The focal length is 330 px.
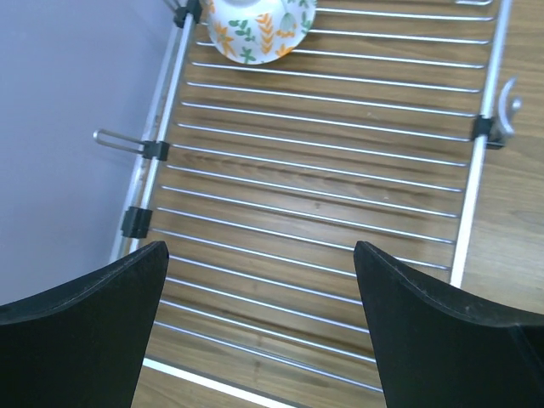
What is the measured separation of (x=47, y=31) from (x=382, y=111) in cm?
34.3

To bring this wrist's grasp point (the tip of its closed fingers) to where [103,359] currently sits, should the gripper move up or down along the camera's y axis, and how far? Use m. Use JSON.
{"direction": "down", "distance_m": 0.025}

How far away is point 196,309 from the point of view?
38.5 cm

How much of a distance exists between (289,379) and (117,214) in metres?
0.302

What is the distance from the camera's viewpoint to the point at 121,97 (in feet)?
1.360

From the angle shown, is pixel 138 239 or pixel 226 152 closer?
pixel 138 239

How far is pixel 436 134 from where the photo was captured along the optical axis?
350mm

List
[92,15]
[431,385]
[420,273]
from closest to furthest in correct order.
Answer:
[431,385], [420,273], [92,15]

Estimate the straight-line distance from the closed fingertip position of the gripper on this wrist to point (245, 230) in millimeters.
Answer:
236

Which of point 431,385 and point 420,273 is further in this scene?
point 420,273

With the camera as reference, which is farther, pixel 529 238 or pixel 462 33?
pixel 462 33

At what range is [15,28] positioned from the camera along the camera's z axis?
0.284m

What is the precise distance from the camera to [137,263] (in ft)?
0.394

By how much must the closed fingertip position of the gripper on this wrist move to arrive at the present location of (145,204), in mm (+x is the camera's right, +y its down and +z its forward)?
(-124, -22, 187)

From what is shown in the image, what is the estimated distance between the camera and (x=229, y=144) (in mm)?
398

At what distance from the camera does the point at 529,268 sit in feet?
1.047

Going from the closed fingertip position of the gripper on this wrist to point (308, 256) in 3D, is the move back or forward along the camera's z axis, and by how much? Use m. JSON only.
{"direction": "forward", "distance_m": 0.215}

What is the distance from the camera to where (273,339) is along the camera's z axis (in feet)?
1.191

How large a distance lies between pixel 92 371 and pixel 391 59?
1.282 feet

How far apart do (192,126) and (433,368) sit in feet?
1.265

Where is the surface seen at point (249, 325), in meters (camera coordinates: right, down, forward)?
(-0.028, 0.130, 0.370)

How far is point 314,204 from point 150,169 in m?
0.177

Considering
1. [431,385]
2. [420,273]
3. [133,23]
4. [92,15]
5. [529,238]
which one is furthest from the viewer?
[133,23]

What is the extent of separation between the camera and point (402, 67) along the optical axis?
36.5 cm

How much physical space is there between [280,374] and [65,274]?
0.902 feet

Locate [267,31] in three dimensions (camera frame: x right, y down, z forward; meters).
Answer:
(-0.007, -0.169, 0.317)

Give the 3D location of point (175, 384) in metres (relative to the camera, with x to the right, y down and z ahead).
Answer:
(-0.114, 0.204, 0.382)
